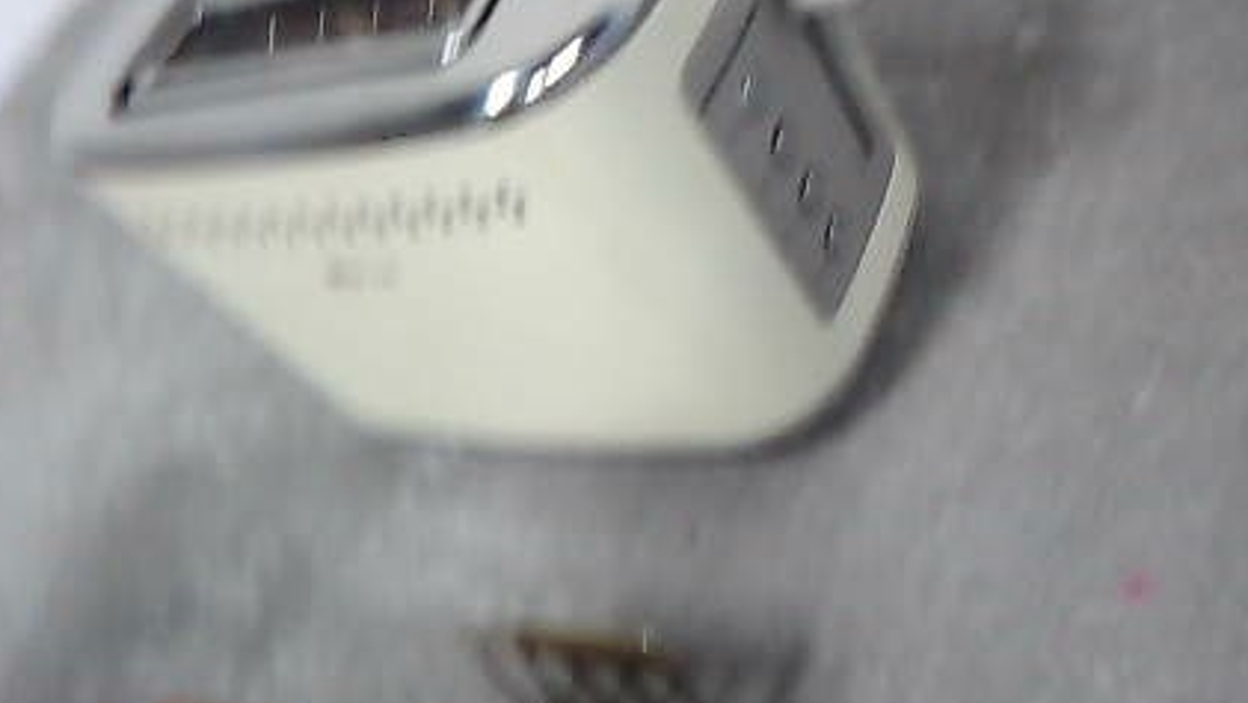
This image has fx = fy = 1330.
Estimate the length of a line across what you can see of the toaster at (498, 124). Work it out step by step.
Physical span ≈ 27.3 cm
Opposite edges: (57, 124), (896, 124)
Apparent span = 896 - 57 = 839 px
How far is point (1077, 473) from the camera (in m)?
0.421
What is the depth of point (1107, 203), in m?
0.475
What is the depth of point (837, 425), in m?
0.472
